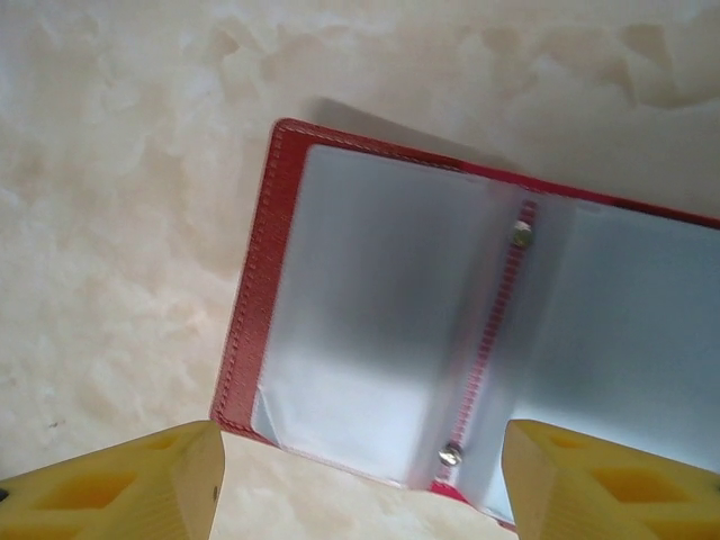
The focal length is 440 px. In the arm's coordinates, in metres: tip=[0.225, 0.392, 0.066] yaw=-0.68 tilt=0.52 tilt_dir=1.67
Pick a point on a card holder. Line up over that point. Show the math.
Card holder: pixel (429, 303)
Going straight down, the gripper lands at: (414, 381)
Offset right in the image: about 0.004 m
Offset up in the image: about 0.024 m
Image right, in the arm's axes = (cos(yaw), sin(yaw)) = (cos(-0.68), sin(-0.68)) = (0.778, -0.629)
Image up, in the arm's axes = (-sin(yaw), cos(yaw)) = (0.629, 0.778)
Move = offset right * image right + offset up * image up = 0.004 * (0.778, -0.629) + 0.024 * (0.629, 0.778) = (0.018, 0.016) m
Goal = tip + move = (0.225, 0.392) + (0.018, 0.016) = (0.243, 0.408) m
Length of the move = sqrt(0.018^2 + 0.016^2) = 0.024 m
Lined up before moving (within 0.02 m)? 0.024 >= 0.02, so no
